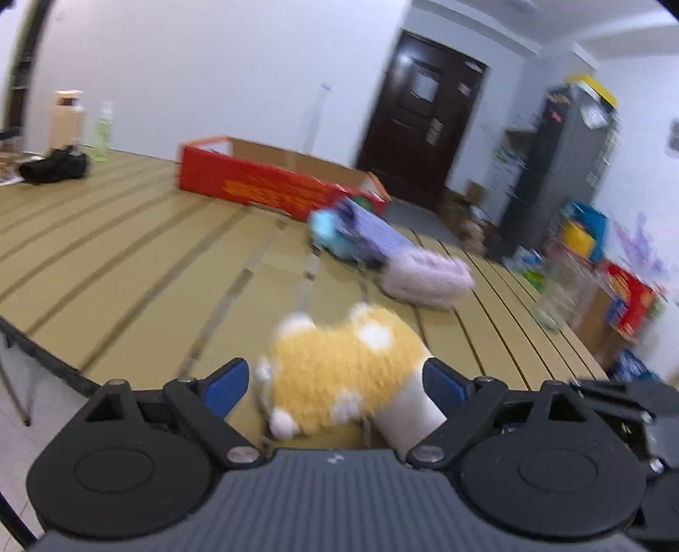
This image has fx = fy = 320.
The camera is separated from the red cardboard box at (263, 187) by 45cm.
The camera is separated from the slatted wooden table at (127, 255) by 26cm.
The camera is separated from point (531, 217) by 210cm.
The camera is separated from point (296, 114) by 149cm.
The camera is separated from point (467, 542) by 4cm.
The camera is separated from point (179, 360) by 18cm.
